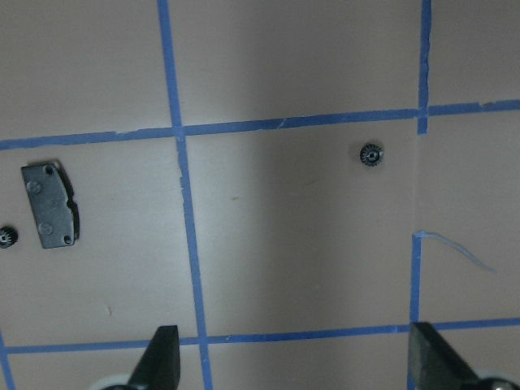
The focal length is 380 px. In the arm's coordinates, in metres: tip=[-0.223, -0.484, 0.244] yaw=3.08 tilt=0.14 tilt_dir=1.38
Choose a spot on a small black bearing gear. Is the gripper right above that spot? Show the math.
Small black bearing gear: pixel (370, 154)
Going straight down, the gripper lands at: (278, 195)
Gap right in the picture ~ 0.092 m
Gap up in the picture ~ 0.042 m
Picture right, in the arm's axes = (cos(yaw), sin(yaw)) = (cos(3.08), sin(3.08)) = (-0.998, 0.062)
Picture up, in the arm's axes = (-sin(yaw), cos(yaw)) = (-0.062, -0.998)
Move = gap right * picture right + gap up * picture up = 0.092 * (-0.998, 0.062) + 0.042 * (-0.062, -0.998) = (-0.094, -0.036) m
New position = tip + move = (-0.223, -0.484) + (-0.094, -0.036) = (-0.317, -0.520) m
Distance to move = sqrt((-0.094)**2 + (-0.036)**2) = 0.101 m
Lined up (within 0.02 m)? 0.101 >= 0.02, so no
